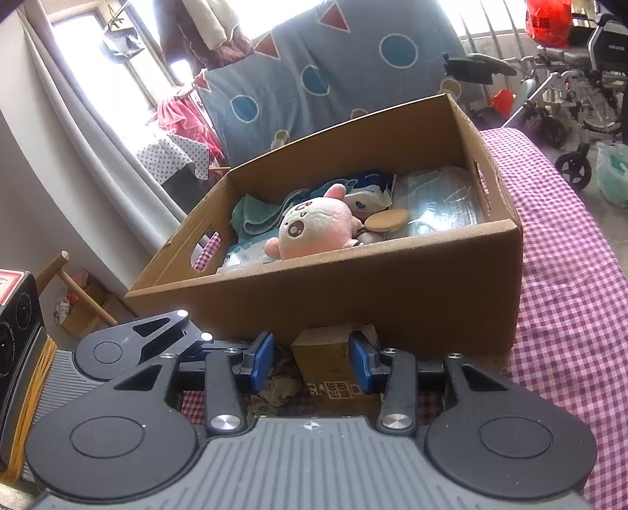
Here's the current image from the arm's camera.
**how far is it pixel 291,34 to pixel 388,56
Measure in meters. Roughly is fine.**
0.6

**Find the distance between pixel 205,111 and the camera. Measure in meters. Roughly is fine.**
1.8

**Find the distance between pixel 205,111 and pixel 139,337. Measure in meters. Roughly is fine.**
2.2

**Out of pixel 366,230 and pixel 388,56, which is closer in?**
pixel 366,230

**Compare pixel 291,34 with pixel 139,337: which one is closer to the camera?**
pixel 139,337

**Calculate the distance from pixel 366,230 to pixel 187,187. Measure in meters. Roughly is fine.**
1.4

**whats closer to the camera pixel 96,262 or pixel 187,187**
pixel 96,262

